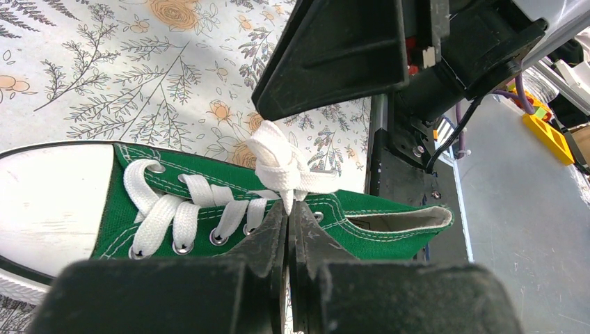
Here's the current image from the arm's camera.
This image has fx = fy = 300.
Centering the tool tip on the shoe seen at <105, 200> calls for a sideways translation of 8.5 centimetres to the left.
